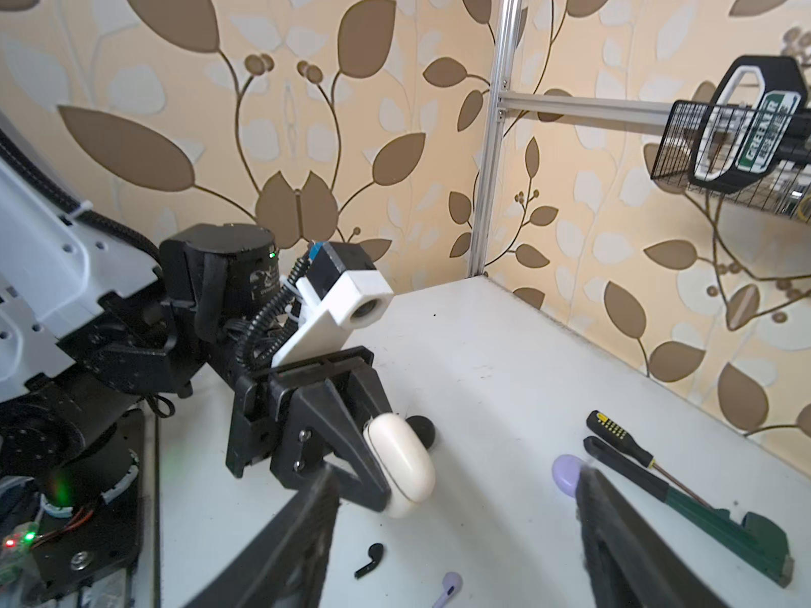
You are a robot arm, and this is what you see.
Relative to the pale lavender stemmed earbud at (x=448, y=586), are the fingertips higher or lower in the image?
Higher

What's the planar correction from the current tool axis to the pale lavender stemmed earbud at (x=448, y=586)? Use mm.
6 mm left; 286 mm down

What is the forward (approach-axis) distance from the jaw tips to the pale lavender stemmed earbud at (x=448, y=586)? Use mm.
Approx. 109 mm

